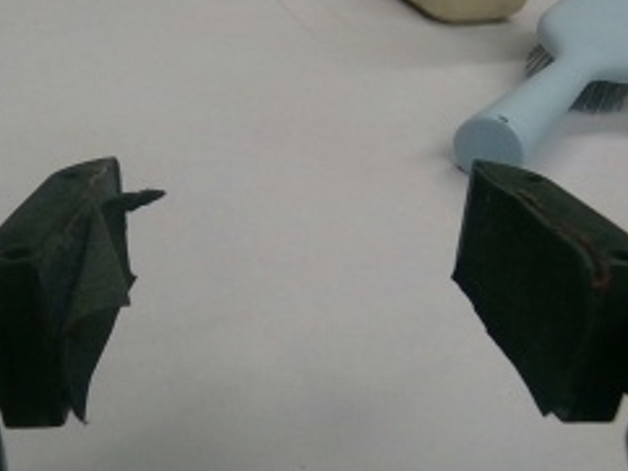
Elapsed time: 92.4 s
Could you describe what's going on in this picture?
Two dark gripper fingers with torn, peeling coverings stand open over a plain pale surface. A light blue brush with dark bristles lies toward the upper right, and part of a beige object shows at the top edge.
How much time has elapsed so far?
92.4 s
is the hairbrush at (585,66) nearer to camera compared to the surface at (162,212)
No
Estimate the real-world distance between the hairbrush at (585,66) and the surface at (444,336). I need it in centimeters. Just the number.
18.1
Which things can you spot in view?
Two dark gripper fingers, a light blue brush, part of a beige object
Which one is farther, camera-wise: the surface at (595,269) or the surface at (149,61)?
surface at (149,61)
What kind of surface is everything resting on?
A plain, whitish flat surface
